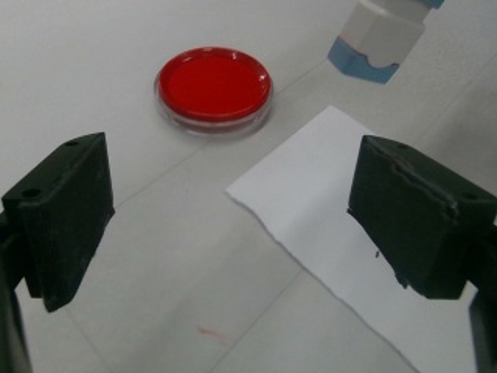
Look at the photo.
**gripper aperture needed for the round red dish at pixel (x=213, y=87)? Round it.**
It's about 8 centimetres across.

**I want to know how far the round red dish at pixel (x=213, y=87) is from the camera. Round it.**
Approximately 23 centimetres.

**How far is the round red dish at pixel (x=213, y=87) located from the blue cap at pixel (x=348, y=58)? Round it.**
Looks like 11 centimetres.

